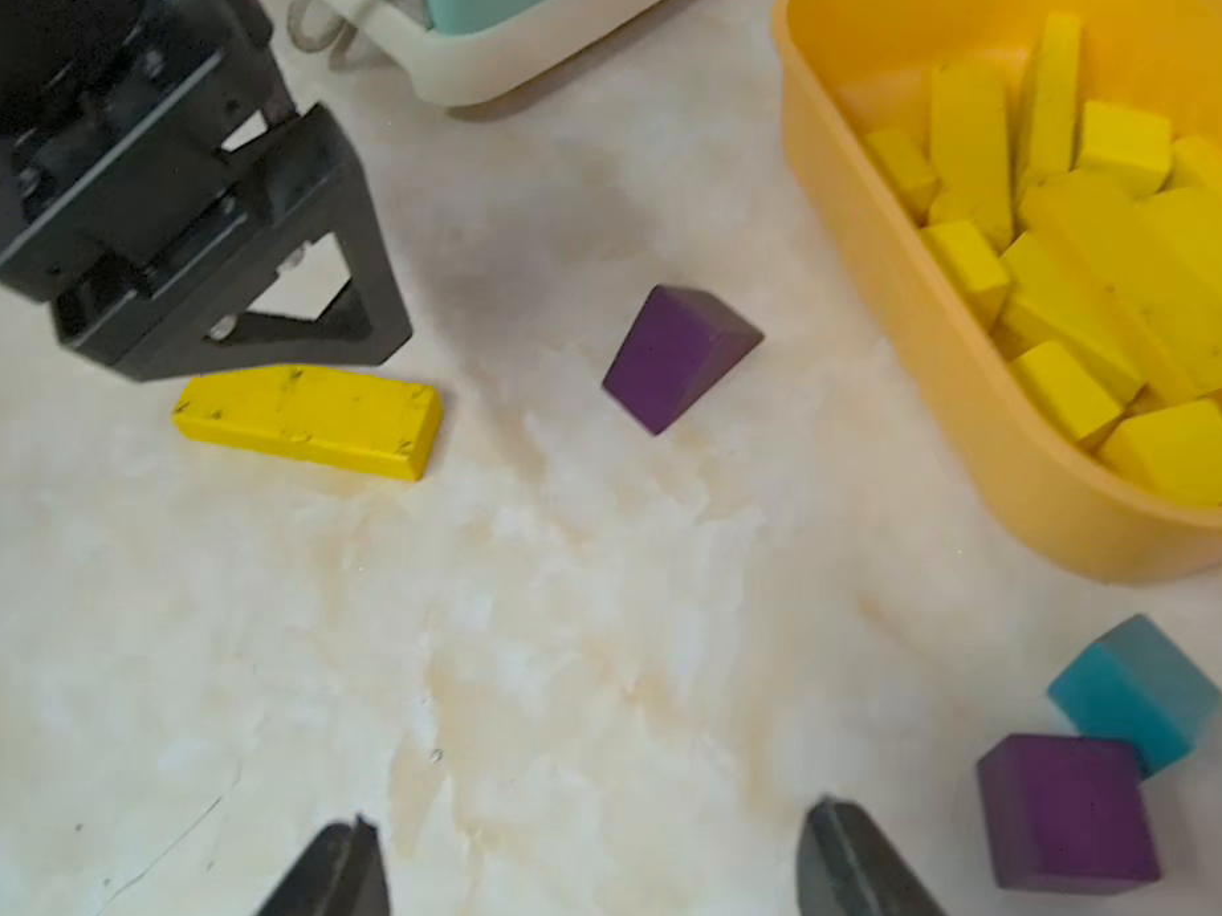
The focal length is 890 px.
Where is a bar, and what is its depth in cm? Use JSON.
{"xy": [310, 419], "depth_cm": 30.7}
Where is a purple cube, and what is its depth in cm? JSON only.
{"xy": [1066, 814], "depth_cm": 21.5}
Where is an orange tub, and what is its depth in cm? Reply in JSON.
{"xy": [1143, 542], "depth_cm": 23.6}
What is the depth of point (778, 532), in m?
0.291
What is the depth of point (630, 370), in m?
0.316
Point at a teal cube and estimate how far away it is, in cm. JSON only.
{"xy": [1136, 695], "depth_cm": 22.2}
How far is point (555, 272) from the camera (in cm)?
35.7
